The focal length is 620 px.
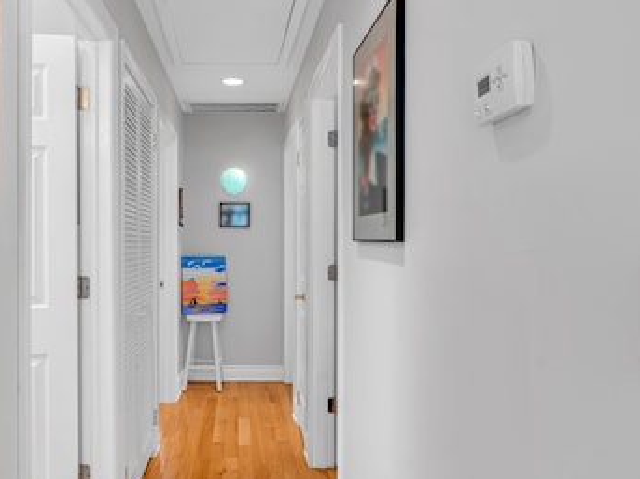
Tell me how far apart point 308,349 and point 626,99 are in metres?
3.10

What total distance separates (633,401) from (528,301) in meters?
0.25

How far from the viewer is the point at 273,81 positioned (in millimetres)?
4544

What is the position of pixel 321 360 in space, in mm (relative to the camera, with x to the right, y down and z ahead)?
(-1, 683, 3539)

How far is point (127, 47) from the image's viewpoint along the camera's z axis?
275 centimetres

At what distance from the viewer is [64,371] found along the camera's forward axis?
2.22m

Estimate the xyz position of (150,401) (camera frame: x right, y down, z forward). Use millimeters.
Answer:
(-983, 937, 3494)

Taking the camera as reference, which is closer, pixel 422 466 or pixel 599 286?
pixel 599 286

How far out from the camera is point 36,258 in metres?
2.19

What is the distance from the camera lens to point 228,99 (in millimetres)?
5141

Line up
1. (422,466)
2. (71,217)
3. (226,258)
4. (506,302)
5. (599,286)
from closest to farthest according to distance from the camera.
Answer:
(599,286) < (506,302) < (422,466) < (71,217) < (226,258)

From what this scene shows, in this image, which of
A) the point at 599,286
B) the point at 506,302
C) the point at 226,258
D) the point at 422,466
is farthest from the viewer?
the point at 226,258

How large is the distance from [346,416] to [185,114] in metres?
3.79

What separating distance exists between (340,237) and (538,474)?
5.74ft

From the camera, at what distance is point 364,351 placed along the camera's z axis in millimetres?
2125

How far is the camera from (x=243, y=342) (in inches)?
219

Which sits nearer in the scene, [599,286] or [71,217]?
[599,286]

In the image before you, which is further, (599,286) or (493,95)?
(493,95)

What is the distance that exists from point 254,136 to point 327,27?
8.83 feet

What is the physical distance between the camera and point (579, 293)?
2.72 feet

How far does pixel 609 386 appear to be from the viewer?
0.77 m

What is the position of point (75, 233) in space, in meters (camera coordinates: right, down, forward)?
(-0.92, -0.02, 2.24)

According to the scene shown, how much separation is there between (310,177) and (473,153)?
2539 mm
